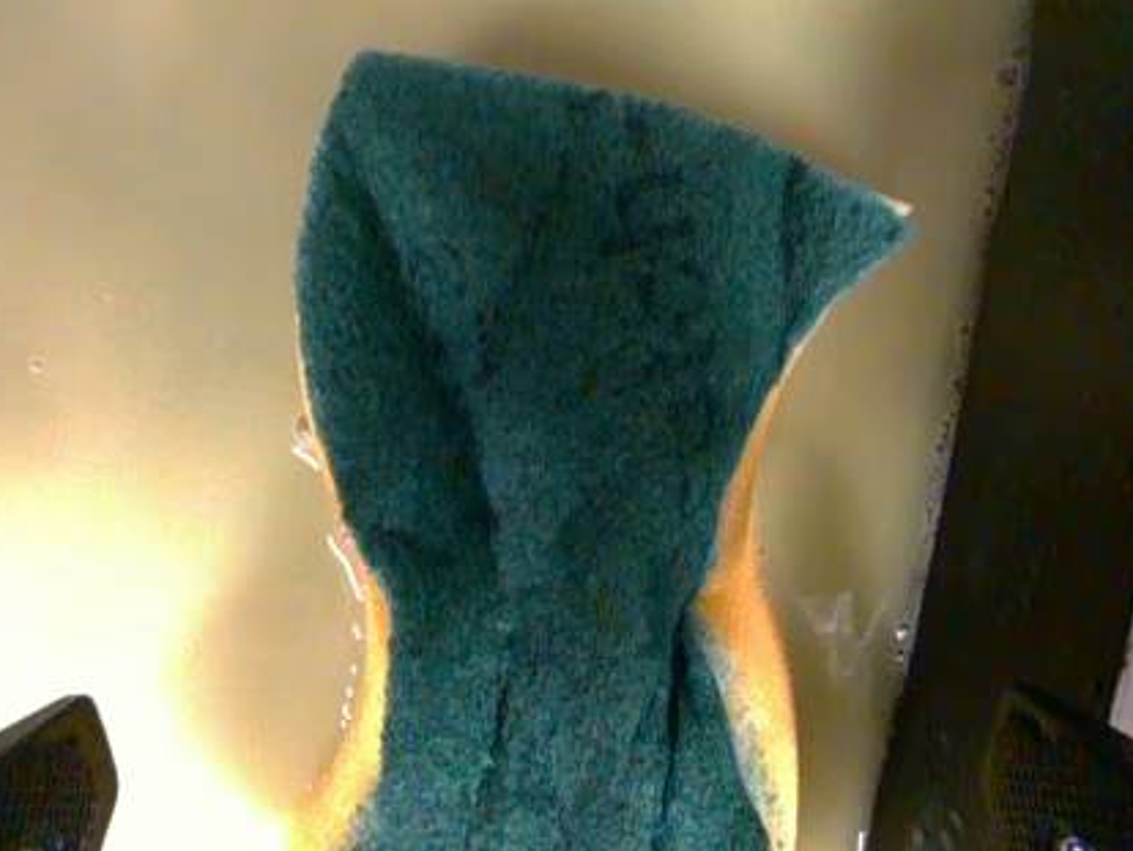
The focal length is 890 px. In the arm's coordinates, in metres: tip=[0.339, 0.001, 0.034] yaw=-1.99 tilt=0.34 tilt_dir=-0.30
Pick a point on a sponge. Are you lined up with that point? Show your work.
Sponge: at (581, 258)
Where the gripper would land: (558, 625)
Gap right in the picture ≈ 0.002 m
Gap up in the picture ≈ 0.051 m
Picture right, in the arm's axes = (cos(yaw), sin(yaw)) = (cos(-1.99), sin(-1.99)) = (-0.407, -0.913)
Picture up, in the arm's axes = (-sin(yaw), cos(yaw)) = (0.913, -0.407)
Move = gap right × picture right + gap up × picture up = 0.002 × (-0.407, -0.913) + 0.051 × (0.913, -0.407) = (0.046, -0.023) m
Goal = tip + move = (0.339, 0.001) + (0.046, -0.023) = (0.385, -0.022) m
Distance to move = √(0.046² + (-0.023)²) = 0.051 m
Lined up (within 0.02 m)? 0.051 ≥ 0.02, so no
